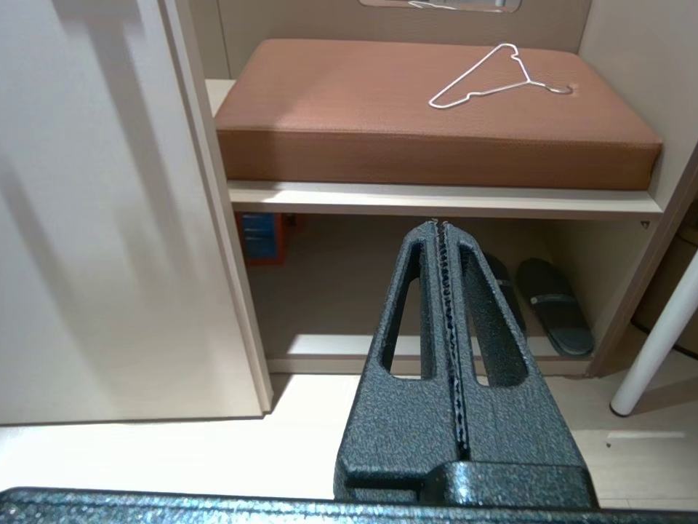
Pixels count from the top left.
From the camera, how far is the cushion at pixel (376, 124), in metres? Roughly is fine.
0.70 metres.

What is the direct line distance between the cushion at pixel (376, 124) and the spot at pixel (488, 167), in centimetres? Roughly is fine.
18 centimetres.

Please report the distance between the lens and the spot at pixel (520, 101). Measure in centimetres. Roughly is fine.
77 centimetres.

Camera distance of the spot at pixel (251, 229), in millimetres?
1079 millimetres.

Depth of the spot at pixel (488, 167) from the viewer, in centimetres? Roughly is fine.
72 centimetres.

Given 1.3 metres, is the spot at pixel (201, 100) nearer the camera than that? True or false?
True.

